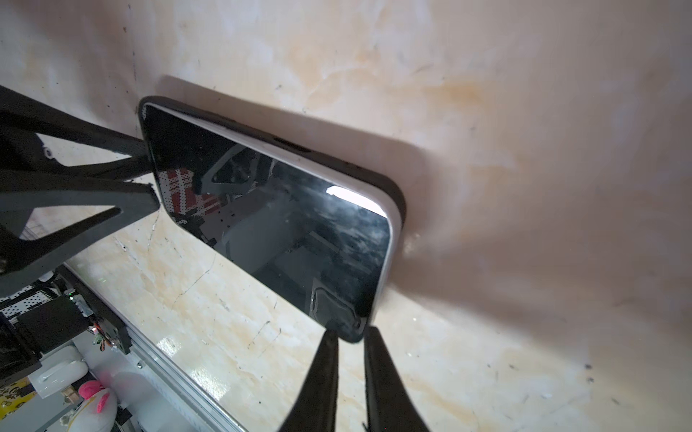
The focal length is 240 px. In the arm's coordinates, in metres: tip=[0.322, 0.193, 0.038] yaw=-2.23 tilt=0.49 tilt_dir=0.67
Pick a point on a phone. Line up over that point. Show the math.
Phone: pixel (299, 215)
Spot straight below the gripper: (359, 329)
Offset right in the image ~ -0.026 m
Offset up in the image ~ 0.045 m
Image right, in the arm's axes = (cos(yaw), sin(yaw)) = (cos(-2.23), sin(-2.23)) = (-0.612, -0.790)
Image up, in the arm's axes = (-sin(yaw), cos(yaw)) = (0.790, -0.612)
Move = offset right * image right + offset up * image up = -0.026 * (-0.612, -0.790) + 0.045 * (0.790, -0.612) = (0.051, -0.007) m
New position = tip + move = (0.322, 0.193) + (0.051, -0.007) = (0.373, 0.186) m
Distance to move = sqrt(0.051**2 + (-0.007)**2) = 0.051 m
Lined up before moving (within 0.02 m)? 0.051 >= 0.02, so no
